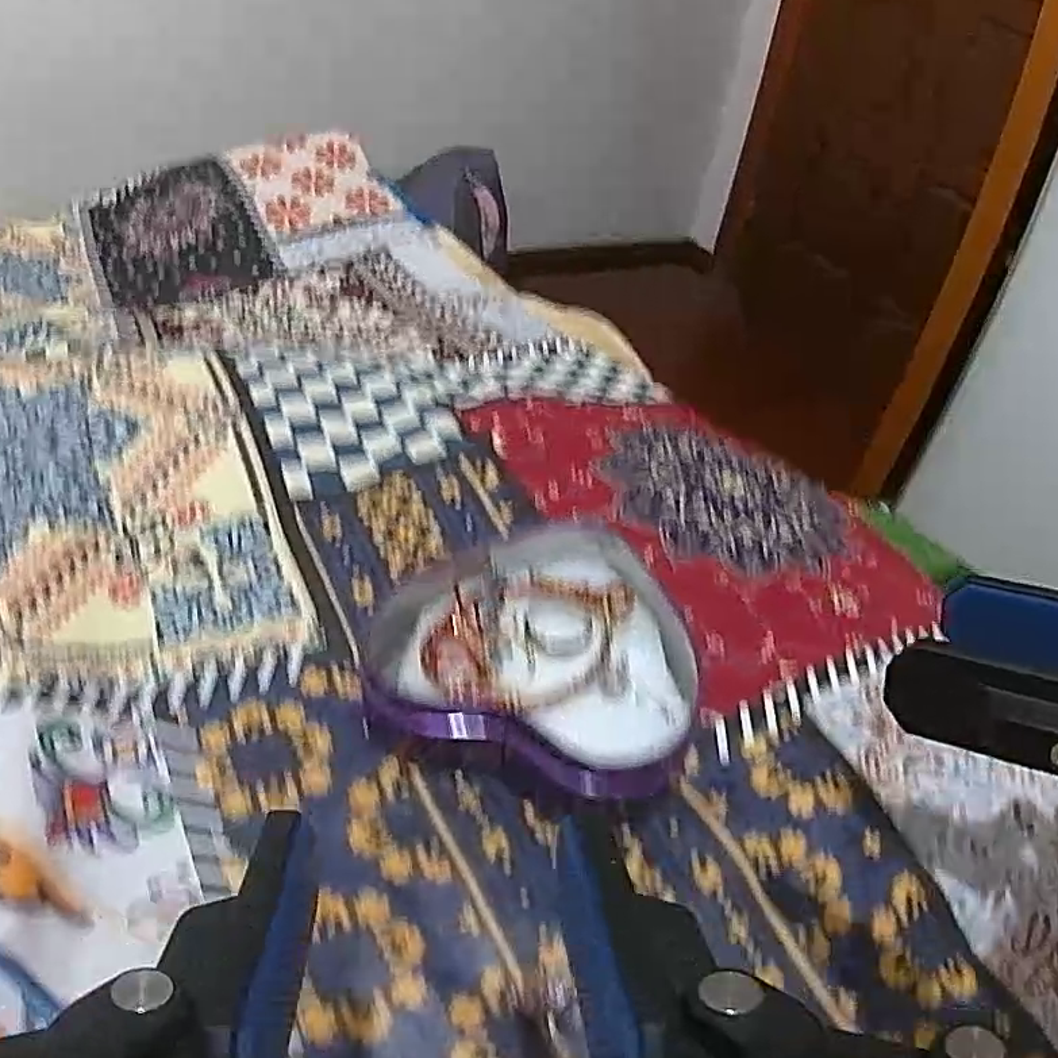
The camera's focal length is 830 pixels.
width check, the purple heart-shaped jewelry box at [546, 654] vs 0.17 metres: is it wider -> no
Depth to the purple heart-shaped jewelry box at [546, 654], please. -> approximately 0.253 metres
